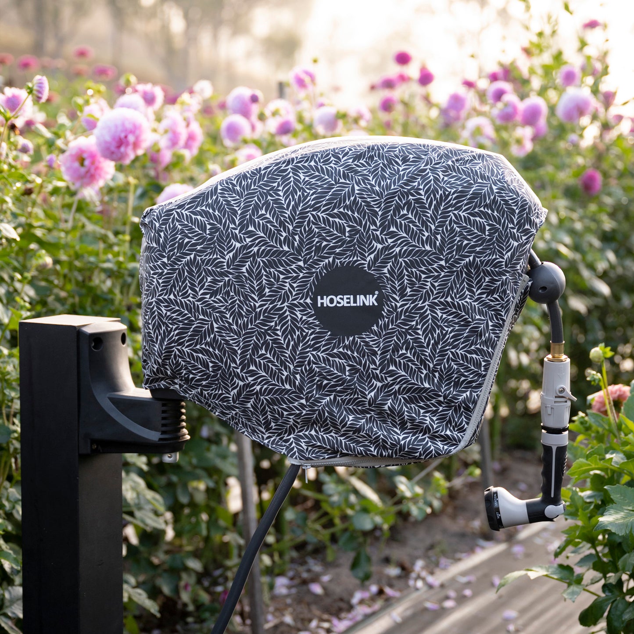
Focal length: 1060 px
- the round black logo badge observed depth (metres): 1.4
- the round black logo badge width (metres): 0.1
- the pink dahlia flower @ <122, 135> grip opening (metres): 0.1
